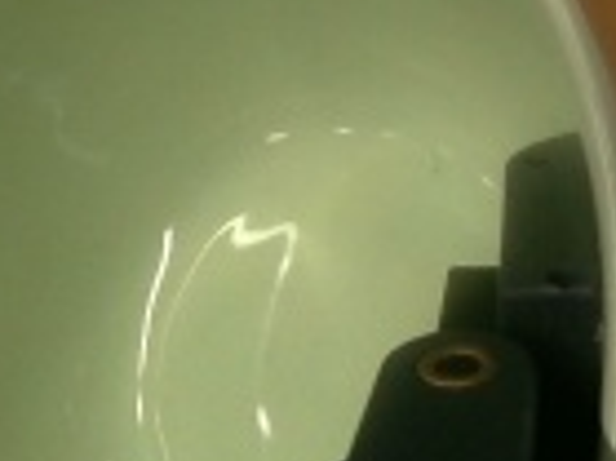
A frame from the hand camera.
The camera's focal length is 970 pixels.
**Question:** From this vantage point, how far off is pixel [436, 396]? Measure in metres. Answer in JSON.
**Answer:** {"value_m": 0.069}

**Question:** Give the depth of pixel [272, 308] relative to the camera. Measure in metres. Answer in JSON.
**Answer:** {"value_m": 0.176}

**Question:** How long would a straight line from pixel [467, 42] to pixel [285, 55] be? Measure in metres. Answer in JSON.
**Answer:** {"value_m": 0.042}

